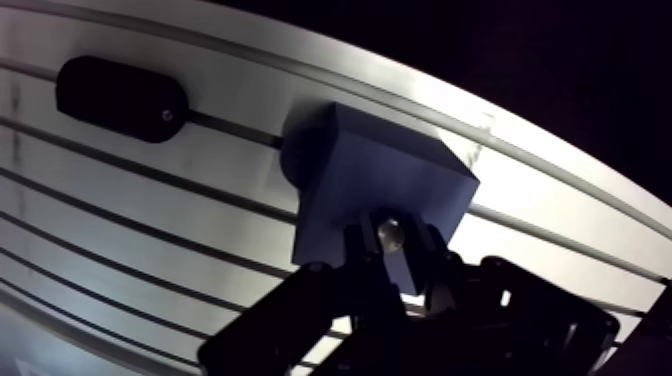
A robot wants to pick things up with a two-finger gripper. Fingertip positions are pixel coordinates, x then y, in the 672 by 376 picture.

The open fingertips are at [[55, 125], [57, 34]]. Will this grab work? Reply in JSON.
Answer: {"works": false, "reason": "slips"}

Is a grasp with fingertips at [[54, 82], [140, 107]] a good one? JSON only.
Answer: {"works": false, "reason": "finger_hits_object"}

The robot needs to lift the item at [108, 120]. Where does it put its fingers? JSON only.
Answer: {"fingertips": [[105, 142], [129, 45]]}

